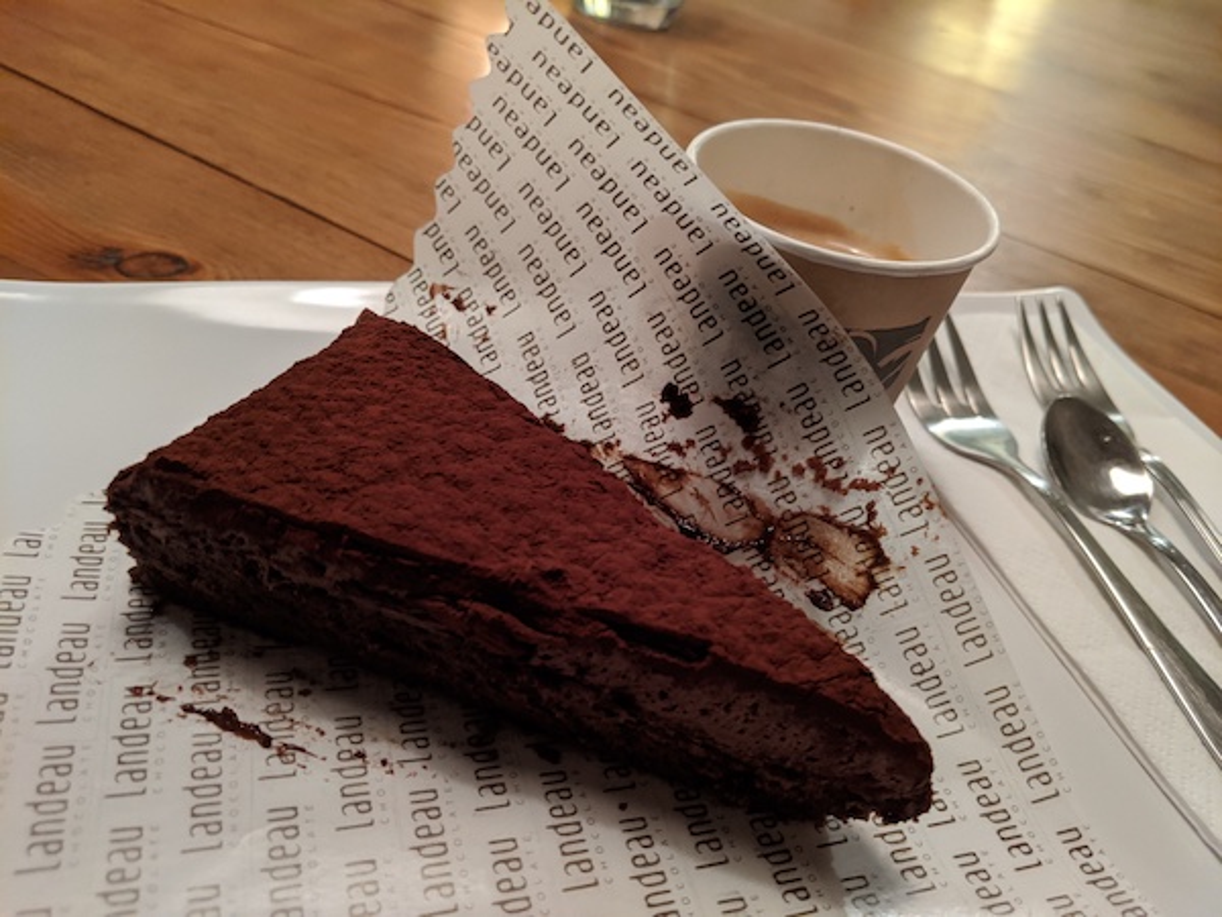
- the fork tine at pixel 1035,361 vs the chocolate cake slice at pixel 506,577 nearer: The chocolate cake slice
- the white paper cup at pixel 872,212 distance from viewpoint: 30 cm
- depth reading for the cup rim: 26 cm
